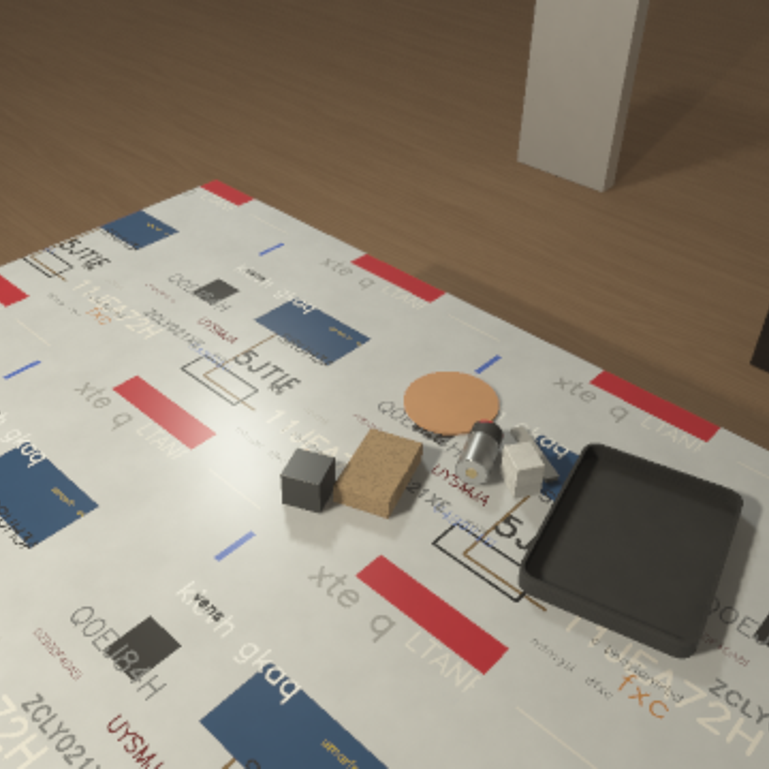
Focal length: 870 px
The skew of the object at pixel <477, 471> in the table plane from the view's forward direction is 19 degrees.
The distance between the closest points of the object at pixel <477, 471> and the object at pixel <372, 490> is 3.8 centimeters.
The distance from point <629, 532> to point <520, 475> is 10.9 centimeters.
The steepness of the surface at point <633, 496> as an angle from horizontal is 0 degrees.
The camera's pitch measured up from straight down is 51 degrees.
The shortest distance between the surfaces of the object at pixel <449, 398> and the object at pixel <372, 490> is 4.3 centimeters.
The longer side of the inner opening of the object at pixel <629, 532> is 18.5 centimeters.
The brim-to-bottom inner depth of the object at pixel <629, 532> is 1.7 centimeters.
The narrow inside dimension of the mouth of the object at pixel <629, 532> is 14.5 centimeters.
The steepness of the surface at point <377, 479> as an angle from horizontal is 0 degrees.
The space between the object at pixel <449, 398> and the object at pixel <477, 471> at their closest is 1.3 centimeters.
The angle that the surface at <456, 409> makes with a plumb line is 90 degrees.
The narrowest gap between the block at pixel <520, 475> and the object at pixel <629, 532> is 1.9 centimeters.
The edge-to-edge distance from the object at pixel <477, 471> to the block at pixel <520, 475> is 0.7 centimeters.
